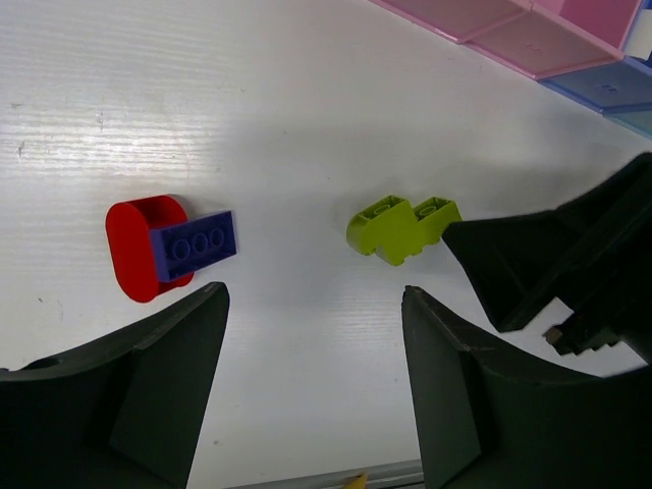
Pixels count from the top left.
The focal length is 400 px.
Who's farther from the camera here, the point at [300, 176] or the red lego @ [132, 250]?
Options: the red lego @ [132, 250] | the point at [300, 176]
the point at [300, 176]
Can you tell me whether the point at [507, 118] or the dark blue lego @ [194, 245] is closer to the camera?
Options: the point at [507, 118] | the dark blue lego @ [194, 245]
the dark blue lego @ [194, 245]
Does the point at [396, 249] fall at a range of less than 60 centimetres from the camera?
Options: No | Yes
Yes
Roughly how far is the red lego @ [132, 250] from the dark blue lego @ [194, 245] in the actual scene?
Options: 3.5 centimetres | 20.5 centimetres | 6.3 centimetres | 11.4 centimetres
3.5 centimetres
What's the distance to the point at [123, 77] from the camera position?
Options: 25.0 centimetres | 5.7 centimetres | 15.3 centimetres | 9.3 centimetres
25.0 centimetres
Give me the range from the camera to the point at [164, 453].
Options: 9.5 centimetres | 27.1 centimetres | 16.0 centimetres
9.5 centimetres
